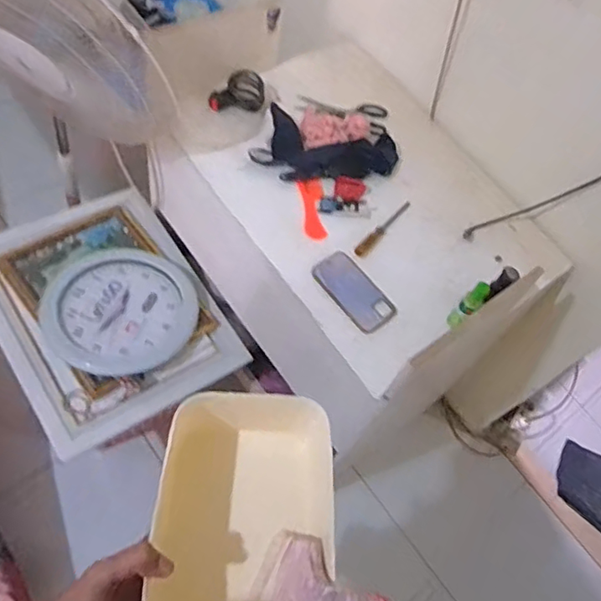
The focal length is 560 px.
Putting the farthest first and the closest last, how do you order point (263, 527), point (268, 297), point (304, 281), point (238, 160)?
point (268, 297) > point (238, 160) > point (304, 281) > point (263, 527)

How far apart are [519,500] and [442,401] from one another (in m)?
0.370

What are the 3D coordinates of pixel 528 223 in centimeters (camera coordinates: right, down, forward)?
(46.4, -15.7, 110.5)

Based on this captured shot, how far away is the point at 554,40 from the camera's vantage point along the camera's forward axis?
36.64 inches

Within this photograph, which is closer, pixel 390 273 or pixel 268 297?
pixel 390 273

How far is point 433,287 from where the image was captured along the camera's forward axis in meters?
0.994

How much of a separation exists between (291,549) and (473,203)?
833mm

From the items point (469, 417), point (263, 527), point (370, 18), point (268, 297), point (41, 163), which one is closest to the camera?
point (263, 527)

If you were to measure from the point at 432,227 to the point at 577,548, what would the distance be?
1.225 meters

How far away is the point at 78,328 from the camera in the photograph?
46.19 inches

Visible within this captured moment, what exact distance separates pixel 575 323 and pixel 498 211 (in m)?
0.309

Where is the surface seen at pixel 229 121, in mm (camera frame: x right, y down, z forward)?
(-135, -347, 1102)

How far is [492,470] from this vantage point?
1.633 metres

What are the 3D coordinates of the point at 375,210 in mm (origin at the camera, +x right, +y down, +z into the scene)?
(144, -170, 1053)

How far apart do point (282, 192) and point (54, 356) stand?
21.89 inches

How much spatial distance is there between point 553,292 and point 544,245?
0.166 meters

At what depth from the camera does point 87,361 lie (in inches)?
45.38

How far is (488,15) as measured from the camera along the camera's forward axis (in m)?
1.011

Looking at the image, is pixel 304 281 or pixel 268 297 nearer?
pixel 304 281

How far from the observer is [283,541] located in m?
0.500

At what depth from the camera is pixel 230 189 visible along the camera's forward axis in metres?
1.033

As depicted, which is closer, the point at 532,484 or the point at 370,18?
the point at 370,18

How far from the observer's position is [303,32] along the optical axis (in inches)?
55.68
